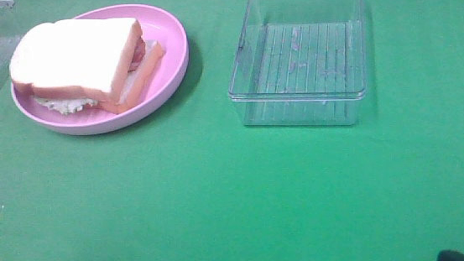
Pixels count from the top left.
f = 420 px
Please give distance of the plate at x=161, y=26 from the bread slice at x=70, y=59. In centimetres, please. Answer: My estimate is 11.8cm.
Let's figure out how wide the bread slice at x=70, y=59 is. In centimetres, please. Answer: Probably around 13.8cm.
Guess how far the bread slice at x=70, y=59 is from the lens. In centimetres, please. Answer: The bread slice at x=70, y=59 sits about 47.5cm away.
